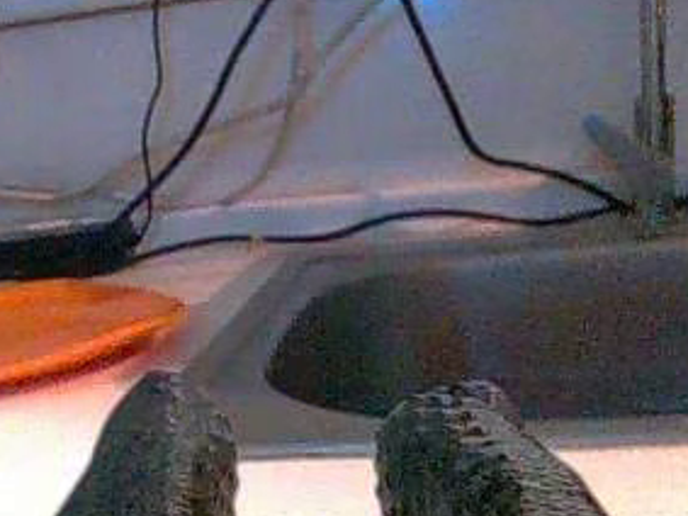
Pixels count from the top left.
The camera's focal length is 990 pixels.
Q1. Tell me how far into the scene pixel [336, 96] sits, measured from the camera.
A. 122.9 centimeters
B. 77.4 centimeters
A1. B.

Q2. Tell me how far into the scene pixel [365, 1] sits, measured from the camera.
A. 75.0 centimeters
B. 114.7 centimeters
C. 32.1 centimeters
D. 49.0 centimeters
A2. A.

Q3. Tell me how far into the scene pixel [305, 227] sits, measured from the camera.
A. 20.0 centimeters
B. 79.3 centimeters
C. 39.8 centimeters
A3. B.

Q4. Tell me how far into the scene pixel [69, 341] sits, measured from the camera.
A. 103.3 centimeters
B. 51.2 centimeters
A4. B.

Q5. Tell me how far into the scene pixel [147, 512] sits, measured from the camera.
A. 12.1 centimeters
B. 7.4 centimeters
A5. B.

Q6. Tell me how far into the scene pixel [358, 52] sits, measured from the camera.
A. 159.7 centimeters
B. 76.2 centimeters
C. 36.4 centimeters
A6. B.

